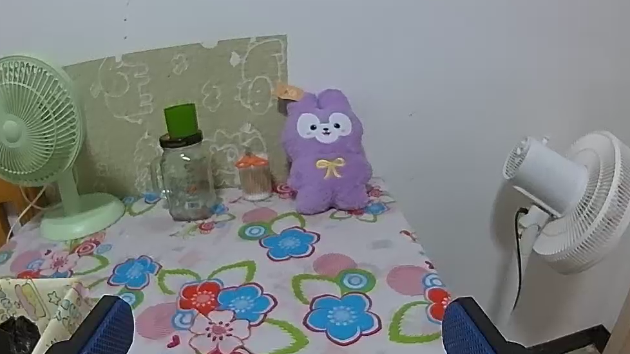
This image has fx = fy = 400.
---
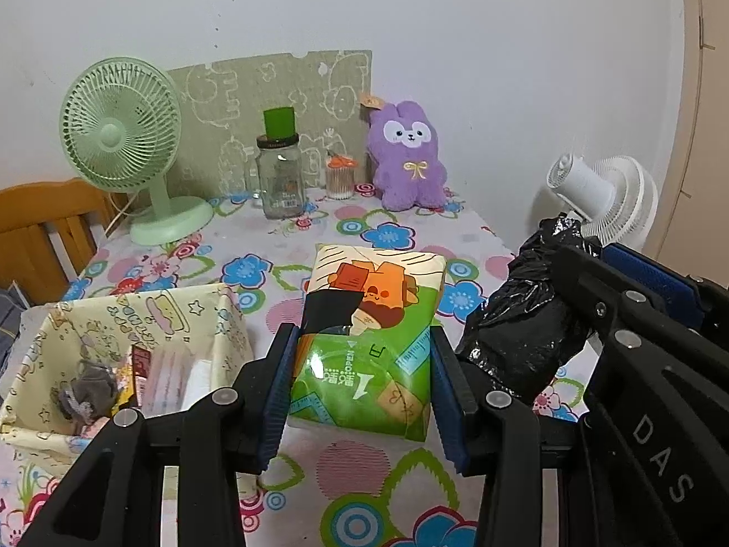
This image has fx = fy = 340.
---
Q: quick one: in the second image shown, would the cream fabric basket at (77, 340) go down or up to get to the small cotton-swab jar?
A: up
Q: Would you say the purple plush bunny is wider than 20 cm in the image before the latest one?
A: no
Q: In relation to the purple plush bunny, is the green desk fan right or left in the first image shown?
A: left
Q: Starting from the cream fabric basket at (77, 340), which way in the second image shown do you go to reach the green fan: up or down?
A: up
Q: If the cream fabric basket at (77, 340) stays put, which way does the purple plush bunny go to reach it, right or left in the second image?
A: left
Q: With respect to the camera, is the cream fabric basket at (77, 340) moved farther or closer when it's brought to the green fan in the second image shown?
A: farther
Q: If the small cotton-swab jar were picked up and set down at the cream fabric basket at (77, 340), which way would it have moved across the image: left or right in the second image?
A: left
